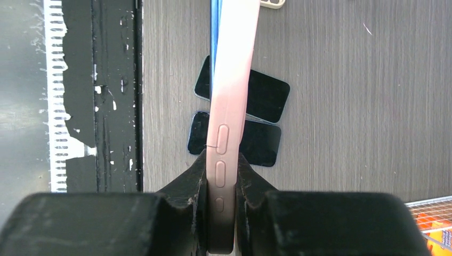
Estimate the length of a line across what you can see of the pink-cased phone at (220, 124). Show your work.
True size ≈ 1.3 cm
Opposite edges: (209, 123), (243, 127)
Size in pixels = sqrt((243 - 209)^2 + (127 - 123)^2) = 34 px
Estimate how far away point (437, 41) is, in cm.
40.6
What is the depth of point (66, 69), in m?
0.344
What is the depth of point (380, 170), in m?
0.406
